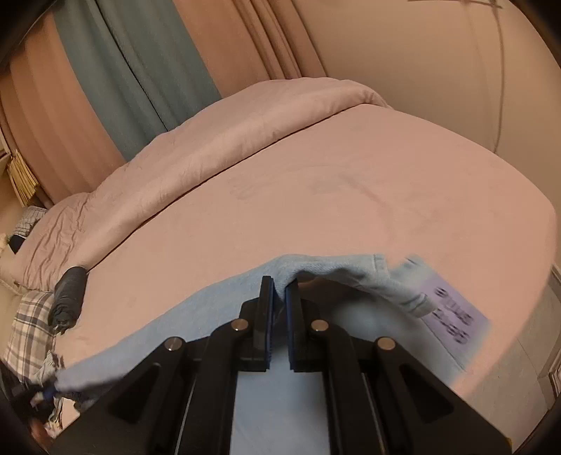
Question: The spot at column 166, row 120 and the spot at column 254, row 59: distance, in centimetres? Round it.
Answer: 58 centimetres.

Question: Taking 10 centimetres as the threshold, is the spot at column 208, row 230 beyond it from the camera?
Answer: Yes.

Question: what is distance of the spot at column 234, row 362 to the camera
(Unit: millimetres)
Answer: 63 millimetres.

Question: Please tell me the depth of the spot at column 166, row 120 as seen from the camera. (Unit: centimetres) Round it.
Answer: 93 centimetres.

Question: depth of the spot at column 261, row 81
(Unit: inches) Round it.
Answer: 39 inches.

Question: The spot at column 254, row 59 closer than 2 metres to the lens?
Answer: Yes.

